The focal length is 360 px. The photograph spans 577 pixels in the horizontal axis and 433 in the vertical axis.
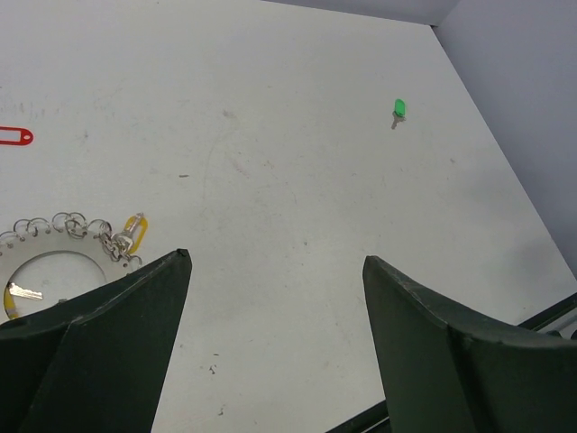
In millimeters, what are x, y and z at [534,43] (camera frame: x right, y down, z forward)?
(528, -377, 748)

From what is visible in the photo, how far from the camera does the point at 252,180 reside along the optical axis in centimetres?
49.7

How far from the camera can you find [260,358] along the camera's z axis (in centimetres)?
40.8

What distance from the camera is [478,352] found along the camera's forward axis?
6.1 cm

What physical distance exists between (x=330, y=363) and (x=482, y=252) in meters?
0.37

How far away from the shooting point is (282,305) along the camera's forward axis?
44.4 cm

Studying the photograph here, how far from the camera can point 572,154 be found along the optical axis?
28.45 inches

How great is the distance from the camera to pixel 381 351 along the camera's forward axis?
0.394 ft

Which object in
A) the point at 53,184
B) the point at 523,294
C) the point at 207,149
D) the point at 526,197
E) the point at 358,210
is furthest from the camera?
the point at 526,197

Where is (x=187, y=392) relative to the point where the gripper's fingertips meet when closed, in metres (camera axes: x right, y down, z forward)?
(-0.098, 0.162, 0.216)

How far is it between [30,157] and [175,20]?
317mm

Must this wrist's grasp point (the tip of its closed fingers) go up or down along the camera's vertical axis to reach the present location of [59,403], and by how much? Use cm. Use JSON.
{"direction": "down", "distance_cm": 1.9}

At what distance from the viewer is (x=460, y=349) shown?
0.218ft

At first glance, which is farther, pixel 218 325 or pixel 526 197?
pixel 526 197

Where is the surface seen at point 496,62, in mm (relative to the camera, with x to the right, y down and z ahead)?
(490, -368, 818)

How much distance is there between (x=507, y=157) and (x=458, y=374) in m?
0.93

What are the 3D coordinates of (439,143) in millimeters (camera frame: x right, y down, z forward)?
(305, -153, 705)

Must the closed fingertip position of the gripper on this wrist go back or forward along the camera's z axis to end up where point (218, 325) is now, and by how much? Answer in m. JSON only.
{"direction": "forward", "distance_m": 0.255}

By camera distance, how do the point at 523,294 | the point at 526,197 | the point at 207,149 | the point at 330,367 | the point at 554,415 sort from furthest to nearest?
the point at 526,197 > the point at 523,294 > the point at 207,149 > the point at 330,367 > the point at 554,415

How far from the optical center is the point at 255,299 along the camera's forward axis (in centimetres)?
43.3

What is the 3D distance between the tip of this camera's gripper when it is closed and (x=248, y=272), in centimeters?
30.0

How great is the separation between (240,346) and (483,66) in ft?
2.81

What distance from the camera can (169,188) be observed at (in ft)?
1.46

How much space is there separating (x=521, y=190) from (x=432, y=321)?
2.722 feet

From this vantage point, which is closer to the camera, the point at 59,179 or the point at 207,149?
the point at 59,179

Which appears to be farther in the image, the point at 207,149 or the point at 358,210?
the point at 358,210

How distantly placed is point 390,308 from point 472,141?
2.534 ft
